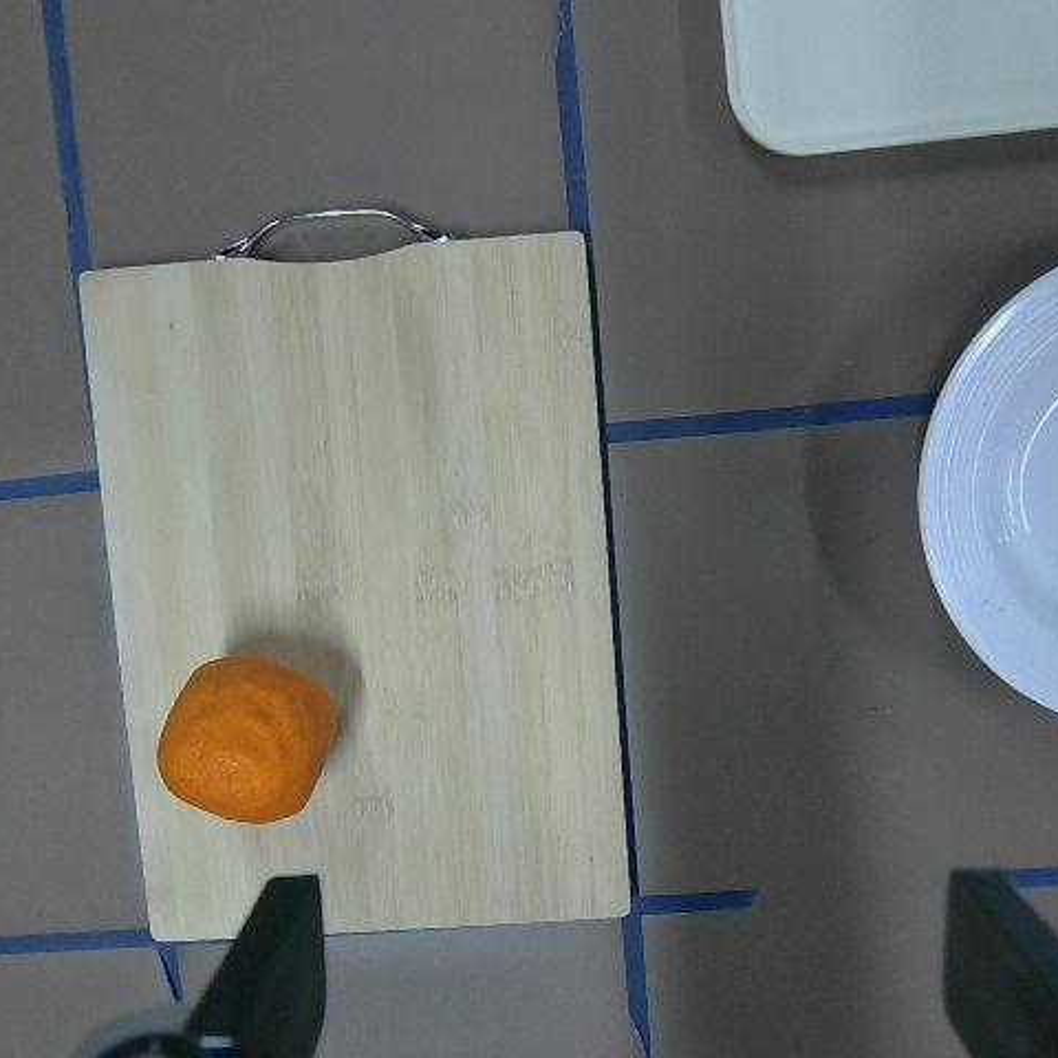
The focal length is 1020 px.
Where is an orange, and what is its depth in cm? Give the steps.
Location: (247, 728)
Endpoints: (214, 814), (278, 664)
Size in the image = √((278 − 214)² + (814 − 664)²) = 163 px
True size ≈ 6.8 cm
Depth = focal length × true size / size in the image = 1020 × 6.8 / 163 = 42.6 cm
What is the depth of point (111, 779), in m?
0.521
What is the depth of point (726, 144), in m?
0.481
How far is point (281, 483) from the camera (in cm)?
49.3
